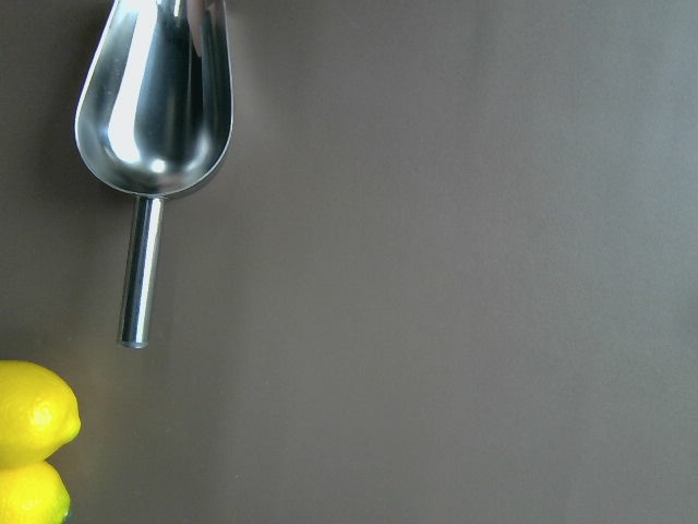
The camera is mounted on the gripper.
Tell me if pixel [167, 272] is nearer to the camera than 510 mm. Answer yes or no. yes
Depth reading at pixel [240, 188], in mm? 366 mm
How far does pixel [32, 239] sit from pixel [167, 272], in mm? 99 mm
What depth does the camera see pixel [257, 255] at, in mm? 371 mm
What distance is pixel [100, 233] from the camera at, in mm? 365 mm
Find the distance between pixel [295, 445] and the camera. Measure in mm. 384 mm
